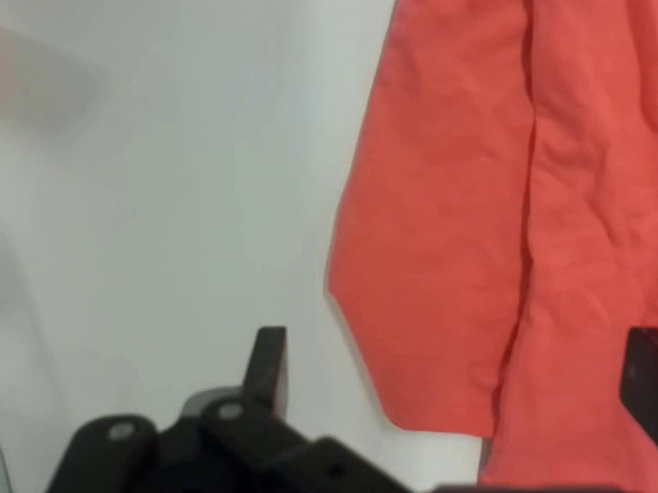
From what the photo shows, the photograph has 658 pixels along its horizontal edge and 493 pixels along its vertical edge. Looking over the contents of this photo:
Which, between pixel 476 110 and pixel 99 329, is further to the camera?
pixel 99 329

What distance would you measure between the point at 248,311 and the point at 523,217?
16.2 centimetres

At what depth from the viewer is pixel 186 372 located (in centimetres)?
37.6

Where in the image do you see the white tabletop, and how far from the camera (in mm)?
(151,182), 343 mm

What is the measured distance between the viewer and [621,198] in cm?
31.2

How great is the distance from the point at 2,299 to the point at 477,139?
287 mm

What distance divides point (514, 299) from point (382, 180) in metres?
0.098

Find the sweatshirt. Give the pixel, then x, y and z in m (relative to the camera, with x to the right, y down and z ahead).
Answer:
(610, 207), at (0.141, -0.020, 0.314)

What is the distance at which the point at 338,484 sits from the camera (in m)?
0.087

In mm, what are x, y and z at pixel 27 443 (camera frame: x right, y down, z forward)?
(-194, 127, 398)

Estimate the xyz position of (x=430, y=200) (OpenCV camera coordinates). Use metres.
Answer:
(0.054, -0.024, 0.330)

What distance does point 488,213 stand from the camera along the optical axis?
0.329 meters

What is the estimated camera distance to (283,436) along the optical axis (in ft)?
0.345

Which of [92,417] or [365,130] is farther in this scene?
[92,417]

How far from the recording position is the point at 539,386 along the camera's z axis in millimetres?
341

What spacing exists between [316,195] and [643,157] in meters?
0.165

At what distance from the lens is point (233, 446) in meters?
0.104

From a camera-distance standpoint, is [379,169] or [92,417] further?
[92,417]

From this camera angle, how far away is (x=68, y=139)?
340 millimetres
